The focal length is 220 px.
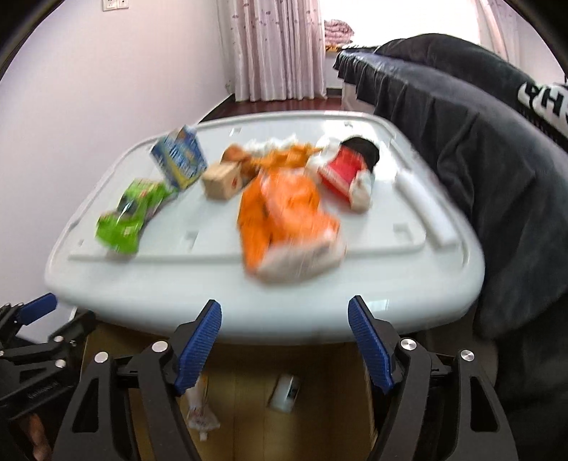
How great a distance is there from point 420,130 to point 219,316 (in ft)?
1.34

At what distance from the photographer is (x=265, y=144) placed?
305 mm

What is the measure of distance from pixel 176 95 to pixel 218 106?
62.4 cm

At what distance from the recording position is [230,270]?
193mm

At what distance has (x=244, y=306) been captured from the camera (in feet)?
0.54

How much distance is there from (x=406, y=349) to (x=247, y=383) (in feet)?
1.48

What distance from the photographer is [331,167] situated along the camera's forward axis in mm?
236

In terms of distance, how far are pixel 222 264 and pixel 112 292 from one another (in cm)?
13.3

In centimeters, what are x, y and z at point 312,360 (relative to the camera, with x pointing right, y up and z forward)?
(6.1, -27.8, 40.9)

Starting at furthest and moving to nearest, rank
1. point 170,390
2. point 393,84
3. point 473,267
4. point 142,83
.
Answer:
point 142,83, point 393,84, point 473,267, point 170,390

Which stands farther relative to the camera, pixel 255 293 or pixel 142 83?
pixel 142 83

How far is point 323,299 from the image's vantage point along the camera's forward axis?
16.5 cm

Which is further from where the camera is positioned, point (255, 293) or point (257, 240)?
point (257, 240)

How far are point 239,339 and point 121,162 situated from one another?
514 millimetres

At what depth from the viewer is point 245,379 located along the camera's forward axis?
15.56 inches

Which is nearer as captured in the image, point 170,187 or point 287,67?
point 170,187

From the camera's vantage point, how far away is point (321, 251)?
0.17 m

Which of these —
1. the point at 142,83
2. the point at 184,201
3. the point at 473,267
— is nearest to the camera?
the point at 473,267

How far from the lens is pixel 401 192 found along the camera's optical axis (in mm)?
250

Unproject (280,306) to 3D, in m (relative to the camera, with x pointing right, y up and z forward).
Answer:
(-0.003, -0.059, 0.164)

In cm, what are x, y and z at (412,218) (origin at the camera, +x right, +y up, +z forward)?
(14.4, 1.6, 21.9)

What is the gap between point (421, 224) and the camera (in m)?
0.21

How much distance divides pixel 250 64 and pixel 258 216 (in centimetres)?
196.6
